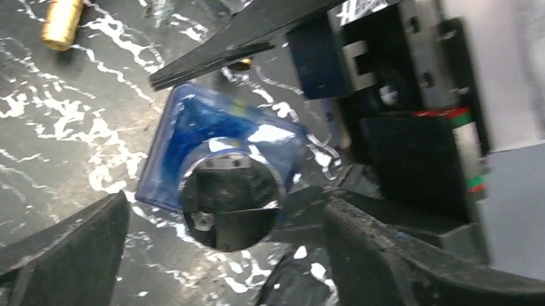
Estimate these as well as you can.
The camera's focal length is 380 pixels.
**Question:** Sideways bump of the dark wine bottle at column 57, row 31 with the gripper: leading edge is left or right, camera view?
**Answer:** Left.

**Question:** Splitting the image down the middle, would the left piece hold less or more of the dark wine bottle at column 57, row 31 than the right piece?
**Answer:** More.

